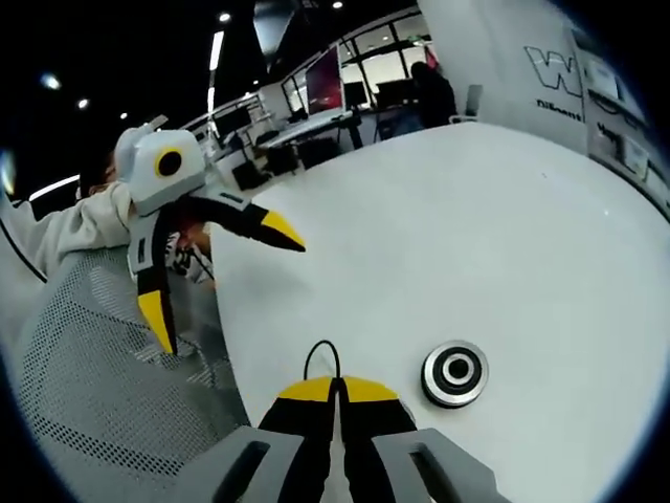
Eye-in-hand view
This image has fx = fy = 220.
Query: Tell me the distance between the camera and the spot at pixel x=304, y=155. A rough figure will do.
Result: About 228 cm
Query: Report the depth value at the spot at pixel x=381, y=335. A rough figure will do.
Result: About 16 cm
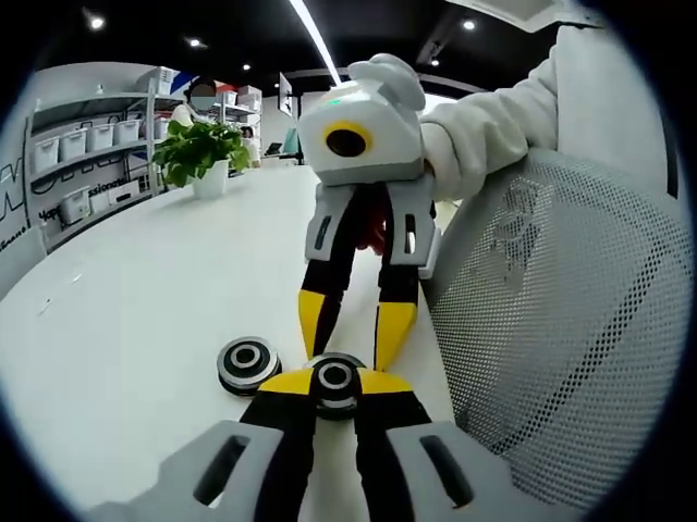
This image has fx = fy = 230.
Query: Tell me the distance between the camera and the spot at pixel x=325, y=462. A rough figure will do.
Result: About 9 cm
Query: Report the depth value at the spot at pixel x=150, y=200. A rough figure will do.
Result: About 81 cm
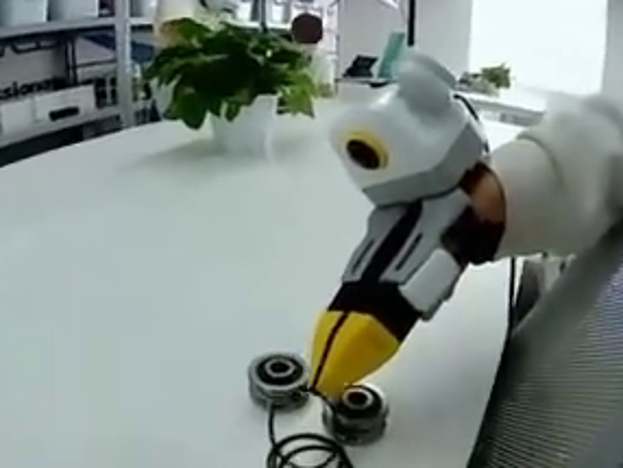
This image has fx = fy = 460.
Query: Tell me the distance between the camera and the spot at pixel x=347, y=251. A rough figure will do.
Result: About 53 cm
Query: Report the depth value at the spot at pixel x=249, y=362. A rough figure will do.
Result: About 34 cm
